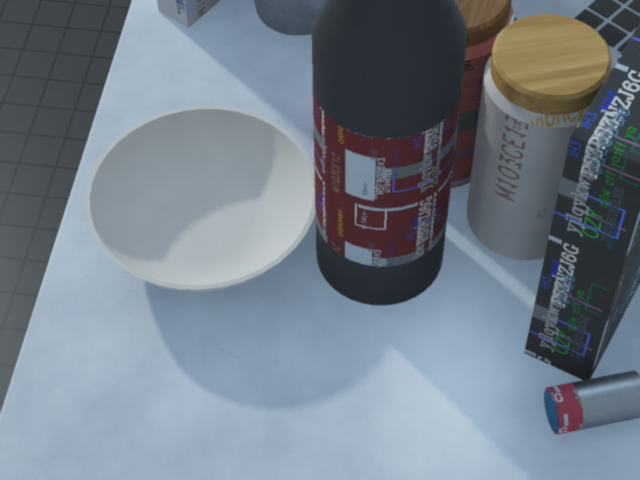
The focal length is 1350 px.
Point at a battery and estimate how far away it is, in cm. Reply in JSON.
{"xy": [593, 402], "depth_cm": 72.1}
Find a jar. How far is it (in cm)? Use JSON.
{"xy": [530, 128], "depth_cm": 70.6}
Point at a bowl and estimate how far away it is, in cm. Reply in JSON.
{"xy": [201, 198], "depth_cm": 83.1}
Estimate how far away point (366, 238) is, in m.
0.74
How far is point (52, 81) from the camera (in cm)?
211.8
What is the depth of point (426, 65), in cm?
63.6
